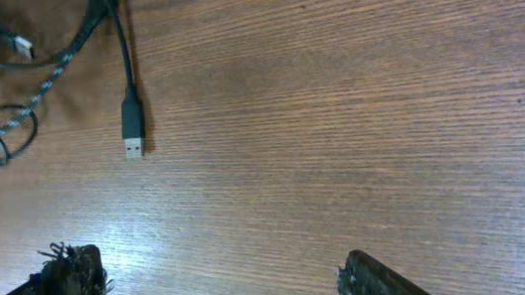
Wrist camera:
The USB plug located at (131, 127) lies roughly 15 cm from the fingertips.
